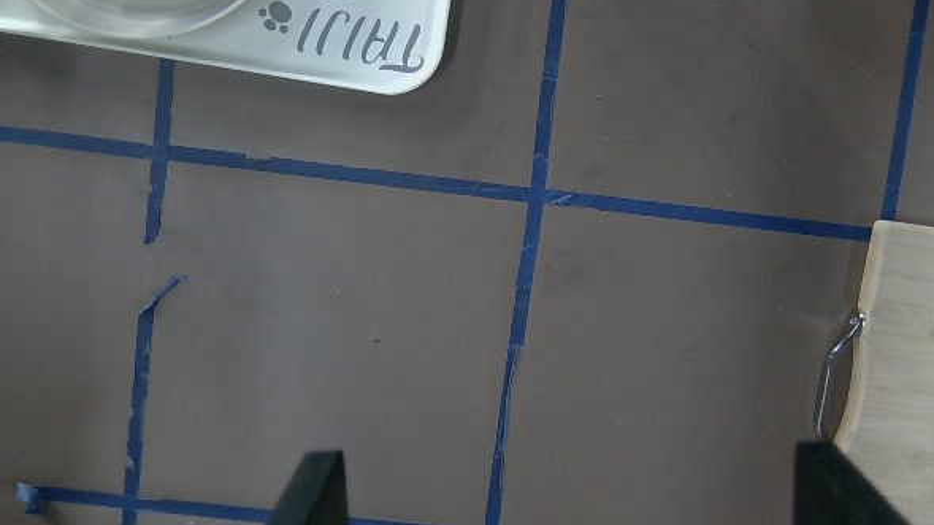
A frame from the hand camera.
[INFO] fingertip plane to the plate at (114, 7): 32 cm
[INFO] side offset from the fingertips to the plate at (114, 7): Left: 26 cm
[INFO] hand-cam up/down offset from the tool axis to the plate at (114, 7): Up: 15 cm
